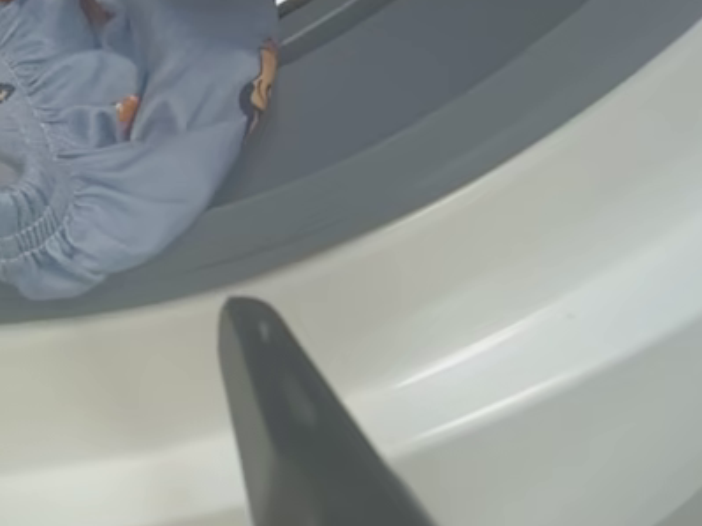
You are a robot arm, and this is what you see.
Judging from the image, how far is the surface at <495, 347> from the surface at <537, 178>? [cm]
6cm

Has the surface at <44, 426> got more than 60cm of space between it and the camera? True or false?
false

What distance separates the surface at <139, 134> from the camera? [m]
0.19m

